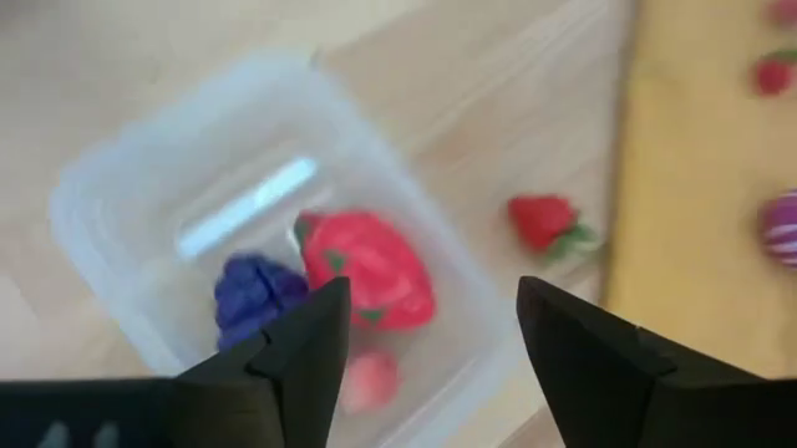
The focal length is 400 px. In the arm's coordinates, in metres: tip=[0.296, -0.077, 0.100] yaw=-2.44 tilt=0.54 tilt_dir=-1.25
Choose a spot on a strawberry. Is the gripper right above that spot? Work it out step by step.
Strawberry: pixel (543, 215)
Spot straight below the gripper: (393, 293)
Error right in the picture ≈ 0.085 m
Error up in the picture ≈ 0.041 m
Picture right, in the arm's axes = (cos(yaw), sin(yaw)) = (cos(-2.44), sin(-2.44)) = (-0.764, -0.645)
Picture up, in the arm's axes = (-sin(yaw), cos(yaw)) = (0.645, -0.764)
Move = error right × picture right + error up × picture up = 0.085 × (-0.764, -0.645) + 0.041 × (0.645, -0.764) = (-0.038, -0.086) m
Target = tip + move = (0.296, -0.077) + (-0.038, -0.086) = (0.258, -0.163) m
Distance to move = √((-0.038)² + (-0.086)²) = 0.094 m
Lined up (within 0.02 m)? 0.094 ≥ 0.02, so no
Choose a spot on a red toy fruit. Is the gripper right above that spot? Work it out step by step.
Red toy fruit: pixel (355, 248)
Spot straight below the gripper: (393, 293)
Error right in the picture ≈ -0.017 m
Error up in the picture ≈ 0.019 m
Picture right, in the arm's axes = (cos(yaw), sin(yaw)) = (cos(-2.44), sin(-2.44)) = (-0.764, -0.645)
Picture up, in the arm's axes = (-sin(yaw), cos(yaw)) = (0.645, -0.764)
Move = error right × picture right + error up × picture up = -0.017 × (-0.764, -0.645) + 0.019 × (0.645, -0.764) = (0.025, -0.004) m
Target = tip + move = (0.296, -0.077) + (0.025, -0.004) = (0.321, -0.081) m
Distance to move = √(0.025² + (-0.004)²) = 0.025 m
Lined up (within 0.02 m)? 0.025 ≥ 0.02, so no
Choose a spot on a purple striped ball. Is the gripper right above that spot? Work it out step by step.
Purple striped ball: pixel (778, 212)
Spot straight below the gripper: (393, 293)
Error right in the picture ≈ 0.250 m
Error up in the picture ≈ 0.049 m
Picture right, in the arm's axes = (cos(yaw), sin(yaw)) = (cos(-2.44), sin(-2.44)) = (-0.764, -0.645)
Picture up, in the arm's axes = (-sin(yaw), cos(yaw)) = (0.645, -0.764)
Move = error right × picture right + error up × picture up = 0.250 × (-0.764, -0.645) + 0.049 × (0.645, -0.764) = (-0.159, -0.199) m
Target = tip + move = (0.296, -0.077) + (-0.159, -0.199) = (0.137, -0.276) m
Distance to move = √((-0.159)² + (-0.199)²) = 0.255 m
Lined up (within 0.02 m)? 0.255 ≥ 0.02, so no
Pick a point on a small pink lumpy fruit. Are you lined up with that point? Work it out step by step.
Small pink lumpy fruit: pixel (369, 387)
Spot straight below the gripper: (393, 293)
Error right in the picture ≈ -0.008 m
Error up in the picture ≈ -0.042 m
Picture right, in the arm's axes = (cos(yaw), sin(yaw)) = (cos(-2.44), sin(-2.44)) = (-0.764, -0.645)
Picture up, in the arm's axes = (-sin(yaw), cos(yaw)) = (0.645, -0.764)
Move = error right × picture right + error up × picture up = -0.008 × (-0.764, -0.645) + (-0.042) × (0.645, -0.764) = (-0.021, 0.037) m
Target = tip + move = (0.296, -0.077) + (-0.021, 0.037) = (0.275, -0.040) m
Distance to move = √((-0.021)² + 0.037²) = 0.043 m
Lined up (within 0.02 m)? 0.043 ≥ 0.02, so no
